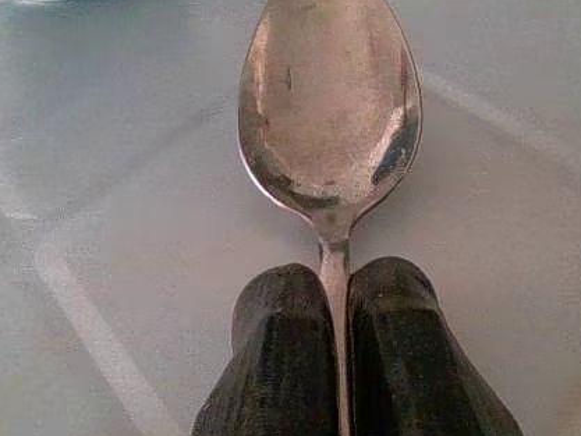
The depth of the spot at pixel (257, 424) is 6 cm.
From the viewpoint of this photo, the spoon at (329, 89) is 12 cm away.
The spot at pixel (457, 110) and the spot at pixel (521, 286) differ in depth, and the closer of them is the spot at pixel (521, 286).
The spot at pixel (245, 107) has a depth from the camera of 13 cm.
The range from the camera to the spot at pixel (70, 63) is 18 cm.
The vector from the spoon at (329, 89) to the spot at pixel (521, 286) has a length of 6 cm.
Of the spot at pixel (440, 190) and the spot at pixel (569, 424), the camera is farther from the spot at pixel (440, 190).
